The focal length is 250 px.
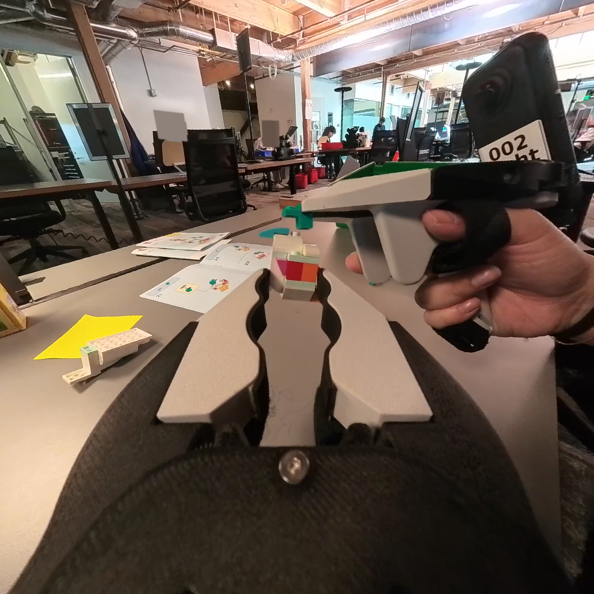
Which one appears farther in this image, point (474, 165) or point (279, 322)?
point (279, 322)

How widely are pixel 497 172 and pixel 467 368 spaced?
0.561 feet

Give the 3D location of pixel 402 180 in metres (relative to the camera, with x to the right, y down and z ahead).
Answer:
(0.052, -0.057, 0.122)

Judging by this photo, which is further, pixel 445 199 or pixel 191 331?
pixel 445 199

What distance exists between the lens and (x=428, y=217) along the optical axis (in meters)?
0.130

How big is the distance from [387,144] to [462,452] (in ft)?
16.167

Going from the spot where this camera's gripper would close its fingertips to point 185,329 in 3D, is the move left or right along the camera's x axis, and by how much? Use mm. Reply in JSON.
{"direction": "left", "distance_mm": 41}

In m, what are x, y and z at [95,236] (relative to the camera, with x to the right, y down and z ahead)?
(-2.642, -0.798, 3.272)

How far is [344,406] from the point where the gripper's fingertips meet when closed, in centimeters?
9.5

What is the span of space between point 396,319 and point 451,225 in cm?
17.9

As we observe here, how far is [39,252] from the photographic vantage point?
220.1 centimetres

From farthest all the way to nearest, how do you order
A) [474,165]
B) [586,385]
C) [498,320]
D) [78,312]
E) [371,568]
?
[78,312]
[586,385]
[498,320]
[474,165]
[371,568]

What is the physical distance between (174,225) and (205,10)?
15.317ft

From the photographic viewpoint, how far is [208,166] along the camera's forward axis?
2010 mm

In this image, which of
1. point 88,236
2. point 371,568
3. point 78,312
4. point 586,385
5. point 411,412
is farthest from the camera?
point 88,236

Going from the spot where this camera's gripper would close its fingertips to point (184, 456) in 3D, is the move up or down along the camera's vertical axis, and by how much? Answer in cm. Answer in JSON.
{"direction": "down", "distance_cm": 5.0}

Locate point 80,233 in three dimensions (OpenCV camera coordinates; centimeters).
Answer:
(-297.8, -88.1, 343.5)

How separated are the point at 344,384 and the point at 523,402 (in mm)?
210

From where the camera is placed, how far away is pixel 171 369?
0.075 m

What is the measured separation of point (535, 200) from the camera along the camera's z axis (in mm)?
136

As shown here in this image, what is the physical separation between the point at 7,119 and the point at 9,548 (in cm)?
652.1

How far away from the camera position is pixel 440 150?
168.02 inches

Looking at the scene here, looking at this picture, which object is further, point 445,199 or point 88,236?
point 88,236

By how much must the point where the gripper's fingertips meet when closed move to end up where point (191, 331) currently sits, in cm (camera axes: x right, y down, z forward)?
(-3.8, 2.8, -6.2)

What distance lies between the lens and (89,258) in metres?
0.538

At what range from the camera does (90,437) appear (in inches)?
2.33

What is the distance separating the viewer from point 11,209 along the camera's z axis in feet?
6.736
